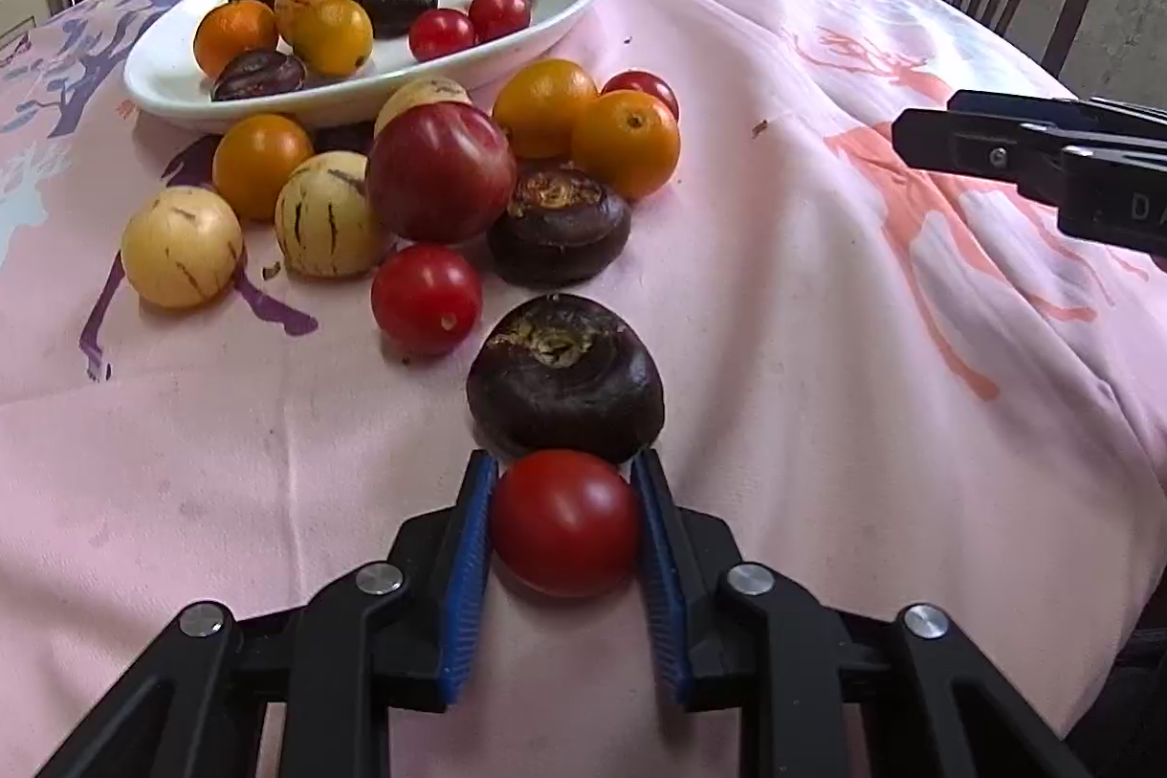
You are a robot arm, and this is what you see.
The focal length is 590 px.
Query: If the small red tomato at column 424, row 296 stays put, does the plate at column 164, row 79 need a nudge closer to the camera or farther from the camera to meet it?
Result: closer
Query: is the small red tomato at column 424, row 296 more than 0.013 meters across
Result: yep
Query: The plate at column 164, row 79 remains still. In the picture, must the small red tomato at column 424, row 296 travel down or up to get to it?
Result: up
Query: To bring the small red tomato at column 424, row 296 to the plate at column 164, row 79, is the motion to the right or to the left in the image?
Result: left
